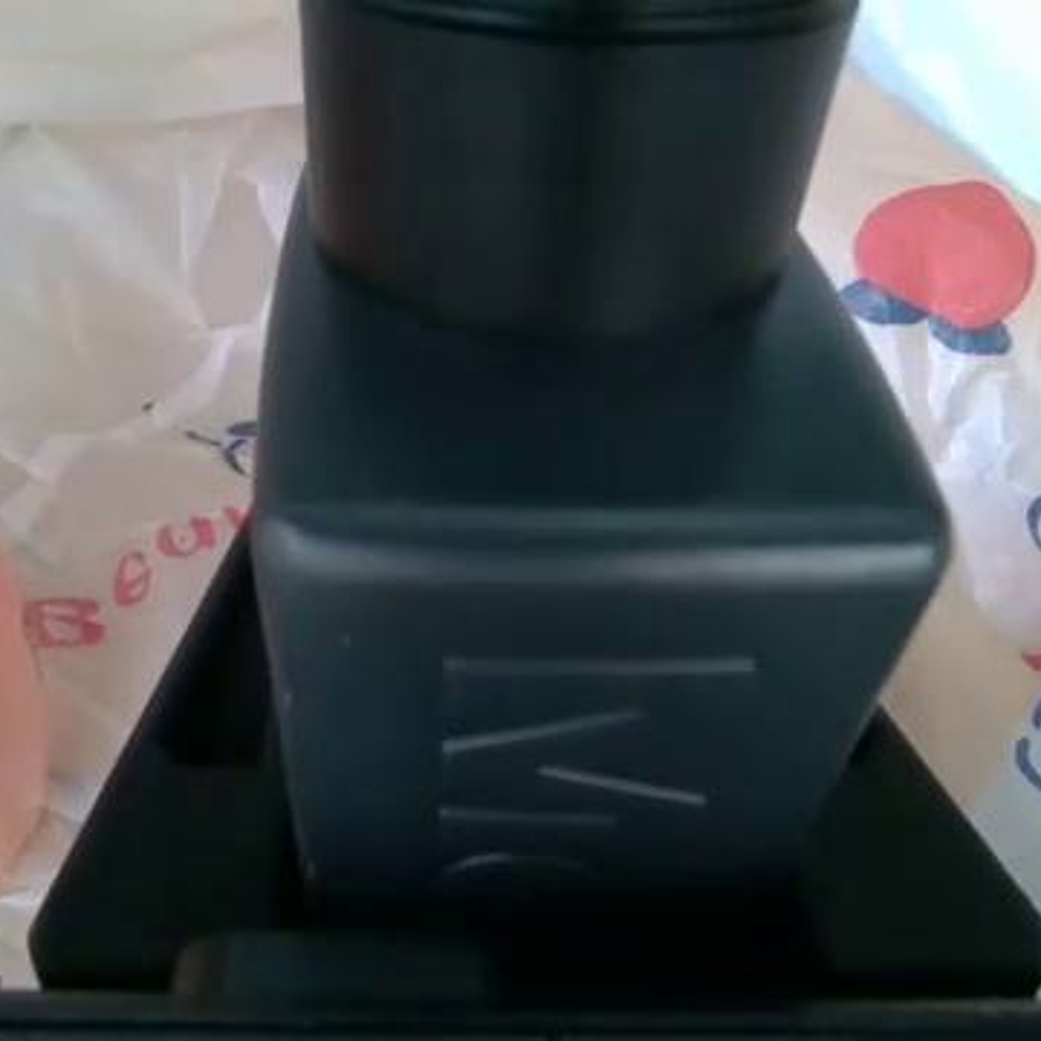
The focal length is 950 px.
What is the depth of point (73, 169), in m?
0.238
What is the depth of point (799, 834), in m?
0.064
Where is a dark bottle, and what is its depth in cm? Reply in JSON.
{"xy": [602, 519], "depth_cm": 5.0}
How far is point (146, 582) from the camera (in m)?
0.173
